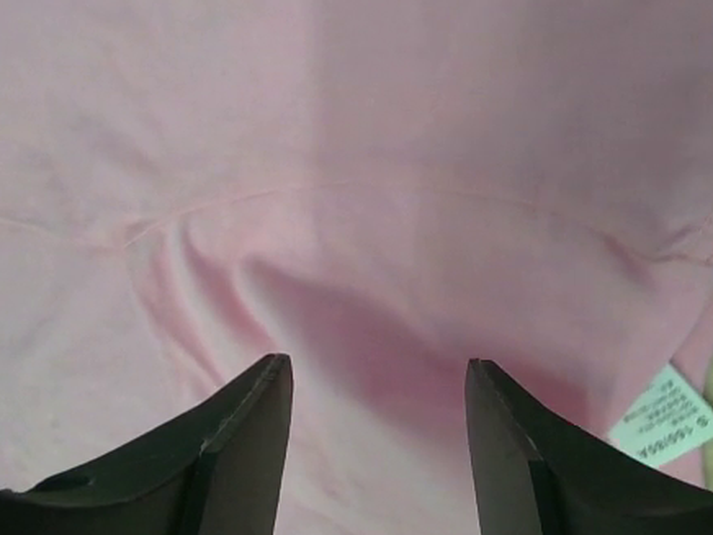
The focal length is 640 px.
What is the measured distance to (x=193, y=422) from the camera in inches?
3.96

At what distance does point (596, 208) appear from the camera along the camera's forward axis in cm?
17.6

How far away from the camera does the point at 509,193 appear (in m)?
0.186

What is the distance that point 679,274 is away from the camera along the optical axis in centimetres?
17.1

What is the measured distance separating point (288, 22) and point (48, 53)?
11.0cm

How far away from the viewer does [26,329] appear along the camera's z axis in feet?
1.059

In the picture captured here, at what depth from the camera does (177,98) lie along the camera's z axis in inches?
9.09

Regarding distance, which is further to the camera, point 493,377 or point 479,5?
point 479,5

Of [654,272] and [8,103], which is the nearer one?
[654,272]

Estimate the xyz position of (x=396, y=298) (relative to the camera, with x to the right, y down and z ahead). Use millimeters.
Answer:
(14, 11, 216)

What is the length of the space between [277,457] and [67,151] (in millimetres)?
189

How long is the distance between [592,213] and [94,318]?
22.2 cm

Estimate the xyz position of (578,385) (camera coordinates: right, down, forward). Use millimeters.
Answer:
(69, 37, 195)

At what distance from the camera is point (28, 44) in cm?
25.7

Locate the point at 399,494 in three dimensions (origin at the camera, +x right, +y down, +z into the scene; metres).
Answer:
(0.017, 0.088, 0.243)

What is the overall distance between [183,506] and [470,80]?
144mm

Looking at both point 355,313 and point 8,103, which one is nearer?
point 355,313

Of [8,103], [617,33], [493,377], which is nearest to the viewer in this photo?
[493,377]

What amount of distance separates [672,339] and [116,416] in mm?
251

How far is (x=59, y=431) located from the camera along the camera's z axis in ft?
1.112

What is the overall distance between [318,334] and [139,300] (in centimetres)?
8.8

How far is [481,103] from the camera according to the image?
0.596ft

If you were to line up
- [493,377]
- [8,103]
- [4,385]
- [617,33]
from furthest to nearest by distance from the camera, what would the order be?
[4,385]
[8,103]
[617,33]
[493,377]
